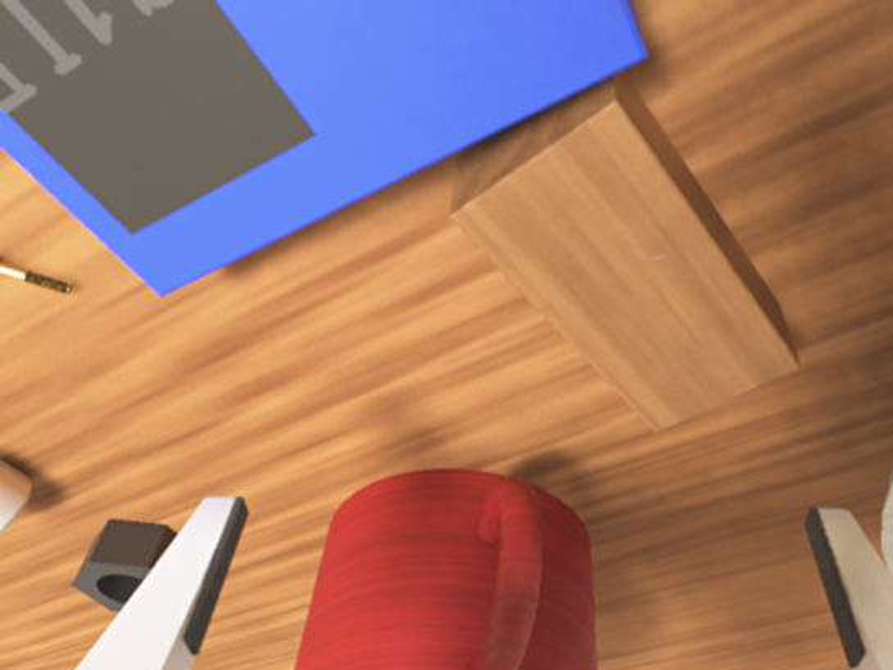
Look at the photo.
Is the pointing axis of your fingers within 1 inch of the mug?
Answer:
nope
Tell me if the tool tip is pointed at the bolt at pixel (x=35, y=279) with no more than 2 inches of miss.
Answer:
nope
Give the horizontal offset in the image from the fingertips to the block at pixel (x=623, y=253). Use inches.
Answer:
right by 0.7 inches
